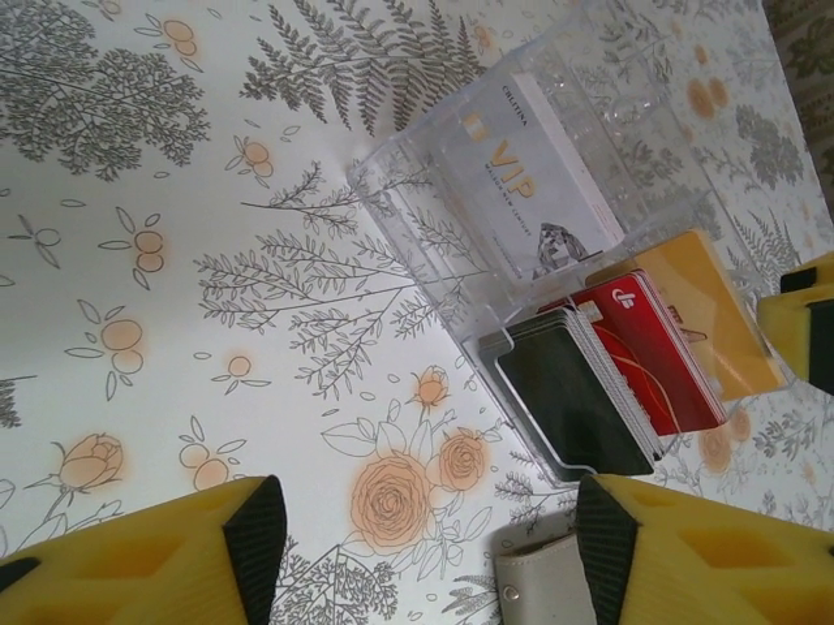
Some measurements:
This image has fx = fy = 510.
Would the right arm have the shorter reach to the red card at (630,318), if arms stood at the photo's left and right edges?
yes

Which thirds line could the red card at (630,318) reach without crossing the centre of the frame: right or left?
right

